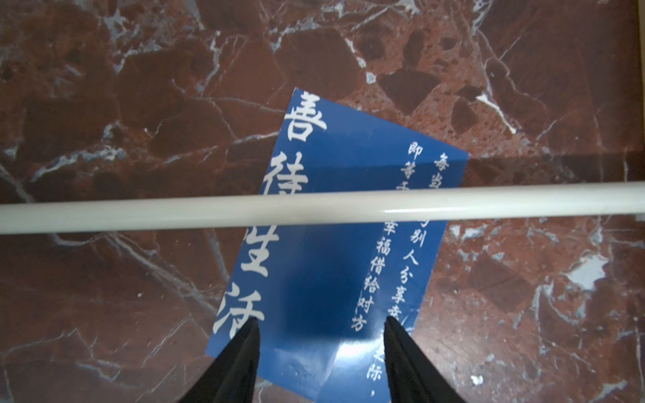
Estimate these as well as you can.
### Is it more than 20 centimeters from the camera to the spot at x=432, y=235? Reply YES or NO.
NO.

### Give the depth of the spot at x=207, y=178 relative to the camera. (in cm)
12.3 centimeters.

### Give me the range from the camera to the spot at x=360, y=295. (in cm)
11.8 centimeters.

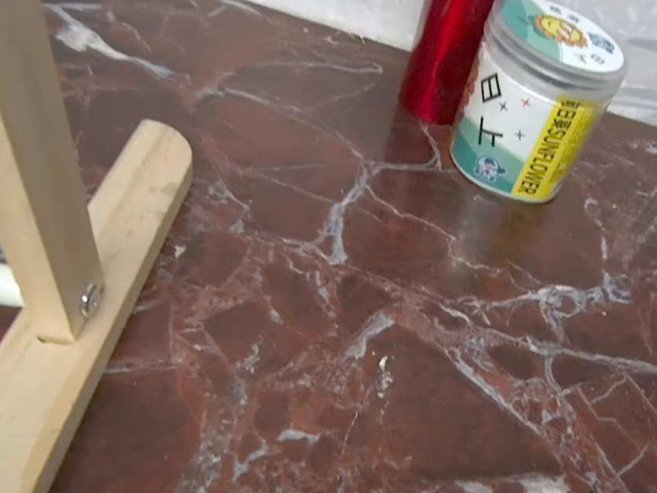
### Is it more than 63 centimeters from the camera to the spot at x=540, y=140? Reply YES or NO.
NO.

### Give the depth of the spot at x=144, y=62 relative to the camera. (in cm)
35.2 centimeters.

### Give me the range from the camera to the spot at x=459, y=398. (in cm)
22.5 centimeters.

